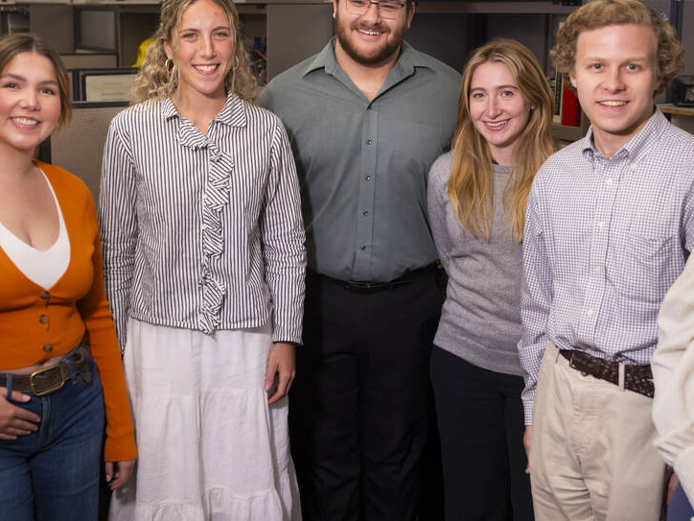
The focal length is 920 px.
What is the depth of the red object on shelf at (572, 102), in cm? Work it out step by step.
Opposite edges: (566, 83), (566, 125)
Actual size: about 14.2 cm
Size in the image = 125 - 83 = 42 px
Depth = focal length * actual size / size in the image = 920 * 14.2 / 42 = 311.0 cm
